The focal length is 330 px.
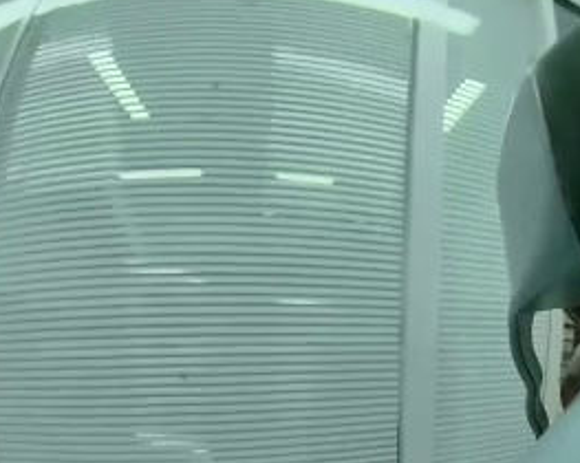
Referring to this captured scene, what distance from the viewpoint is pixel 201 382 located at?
0.799 m

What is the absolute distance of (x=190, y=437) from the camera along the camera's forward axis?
0.766m

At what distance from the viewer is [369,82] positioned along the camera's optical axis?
0.988 m

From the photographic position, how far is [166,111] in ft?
3.178

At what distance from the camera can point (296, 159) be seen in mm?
930

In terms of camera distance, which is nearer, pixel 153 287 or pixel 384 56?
pixel 153 287

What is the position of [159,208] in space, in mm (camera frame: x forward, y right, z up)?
(904, -321, 66)

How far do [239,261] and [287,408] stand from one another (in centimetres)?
38.5

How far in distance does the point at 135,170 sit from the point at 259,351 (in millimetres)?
557

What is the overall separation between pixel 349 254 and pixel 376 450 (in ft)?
1.767

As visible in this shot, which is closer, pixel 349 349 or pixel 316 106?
pixel 349 349

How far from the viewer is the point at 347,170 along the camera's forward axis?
0.922 metres

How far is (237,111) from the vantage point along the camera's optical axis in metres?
0.964

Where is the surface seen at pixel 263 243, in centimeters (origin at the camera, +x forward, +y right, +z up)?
(87.7, -6.5, -2.9)

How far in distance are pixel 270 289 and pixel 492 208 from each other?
684mm

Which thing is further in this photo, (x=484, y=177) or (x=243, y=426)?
(x=484, y=177)

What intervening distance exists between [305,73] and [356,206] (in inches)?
16.15

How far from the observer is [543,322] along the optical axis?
2.681 feet

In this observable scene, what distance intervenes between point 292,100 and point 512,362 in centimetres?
99.5

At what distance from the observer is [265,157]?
3.058 feet

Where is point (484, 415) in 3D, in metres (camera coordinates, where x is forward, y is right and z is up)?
(0.752, 0.550, -0.523)
